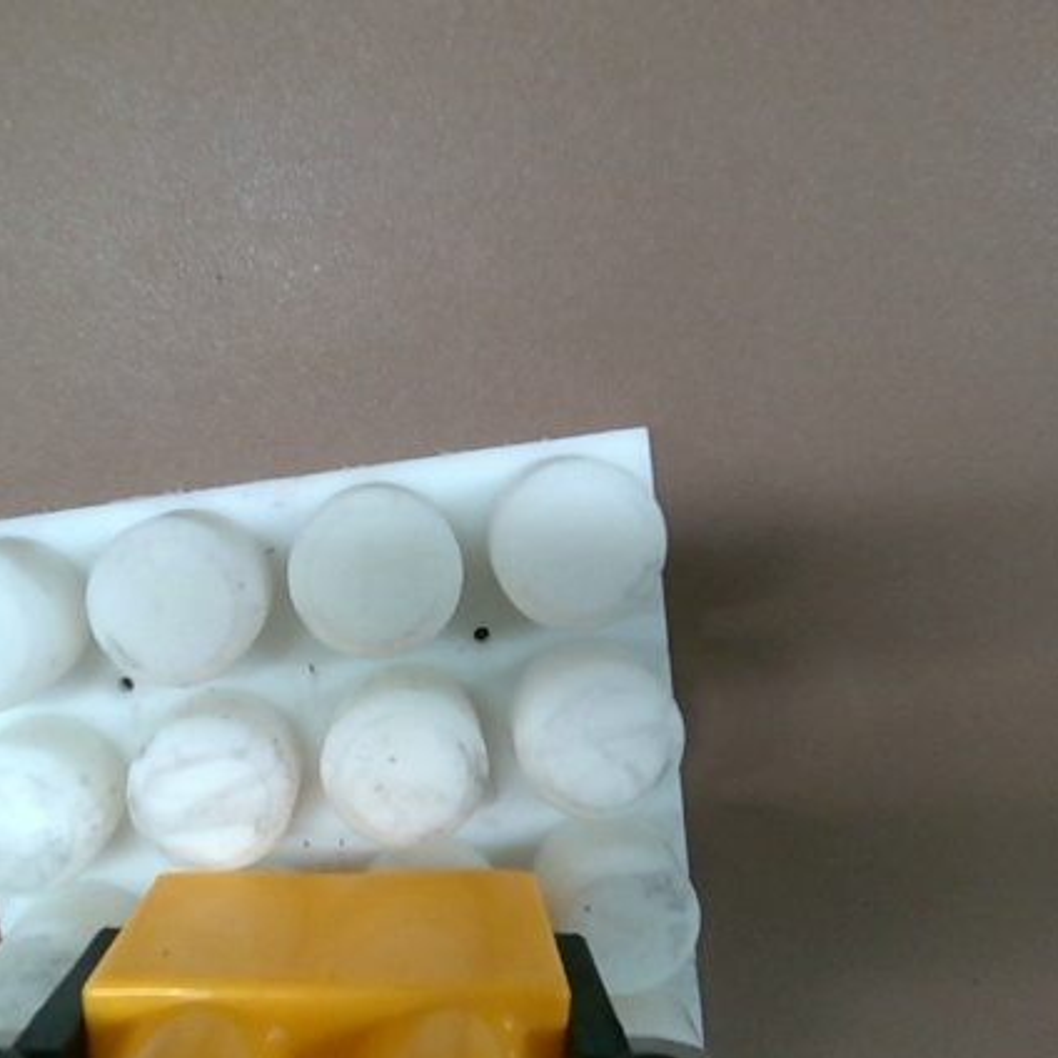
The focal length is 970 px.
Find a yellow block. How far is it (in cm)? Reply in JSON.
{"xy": [308, 1034], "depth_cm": 11.5}
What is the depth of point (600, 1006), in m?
0.131
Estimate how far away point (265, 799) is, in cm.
15.2
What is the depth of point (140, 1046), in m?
0.115
